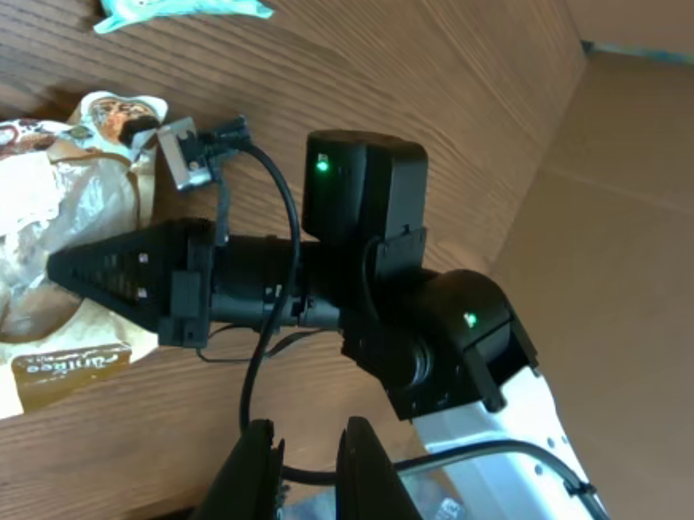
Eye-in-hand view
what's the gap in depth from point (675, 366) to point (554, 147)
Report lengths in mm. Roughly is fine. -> 137 millimetres.
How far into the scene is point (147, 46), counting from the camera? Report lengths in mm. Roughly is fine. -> 313 millimetres.
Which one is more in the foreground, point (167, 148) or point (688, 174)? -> Point (167, 148).
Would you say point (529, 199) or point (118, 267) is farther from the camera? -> Point (529, 199).
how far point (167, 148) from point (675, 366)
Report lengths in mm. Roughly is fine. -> 799 millimetres.
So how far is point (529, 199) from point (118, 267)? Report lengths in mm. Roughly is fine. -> 802 millimetres.
